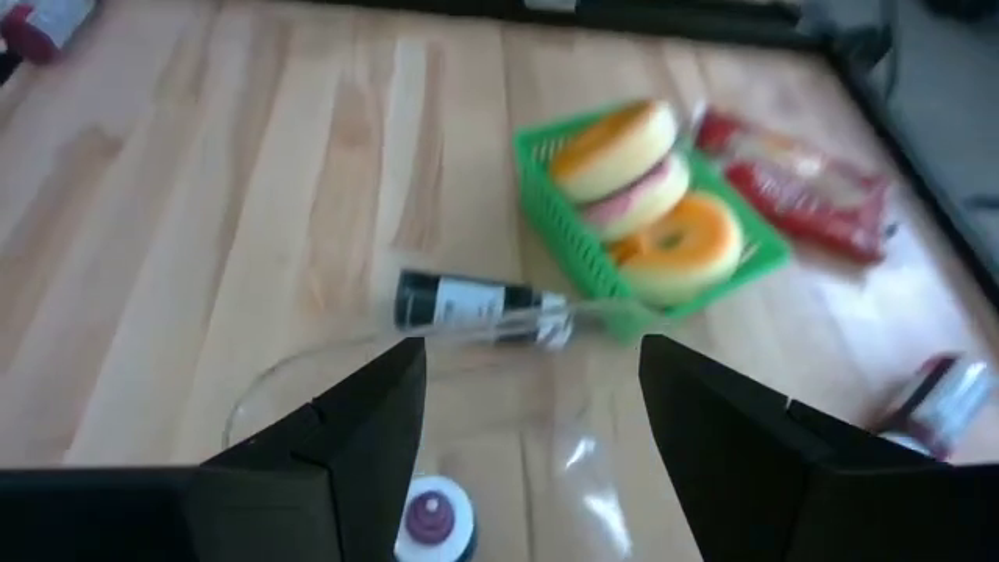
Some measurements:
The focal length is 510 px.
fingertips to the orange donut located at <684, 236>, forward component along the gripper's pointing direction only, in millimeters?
The remaining forward travel before the fingers are even with the orange donut located at <684, 236> is 201 millimeters.
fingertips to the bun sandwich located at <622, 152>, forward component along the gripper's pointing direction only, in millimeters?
The remaining forward travel before the fingers are even with the bun sandwich located at <622, 152> is 202 millimeters.
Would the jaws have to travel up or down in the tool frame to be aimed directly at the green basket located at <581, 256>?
For pointing at the green basket located at <581, 256>, the required vertical shift in the gripper frame is down.
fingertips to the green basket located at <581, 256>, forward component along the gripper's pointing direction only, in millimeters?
The remaining forward travel before the fingers are even with the green basket located at <581, 256> is 198 millimeters.
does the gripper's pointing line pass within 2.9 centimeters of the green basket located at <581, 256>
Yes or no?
no
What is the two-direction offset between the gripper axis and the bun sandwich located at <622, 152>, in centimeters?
Aligning the claw with the bun sandwich located at <622, 152> in the tool frame takes 6.1 centimeters to the right and 2.0 centimeters up.
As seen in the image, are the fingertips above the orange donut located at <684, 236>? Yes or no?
No.
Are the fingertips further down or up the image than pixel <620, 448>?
In the image, the fingertips appear further up.
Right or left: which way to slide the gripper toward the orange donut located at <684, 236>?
Compared with the jaws, the orange donut located at <684, 236> is off to the right.
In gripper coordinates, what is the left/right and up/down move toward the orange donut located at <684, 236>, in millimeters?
The in-plane displacement from the gripper axis to the orange donut located at <684, 236> amounts to 103 millimeters to the right and 30 millimeters down.
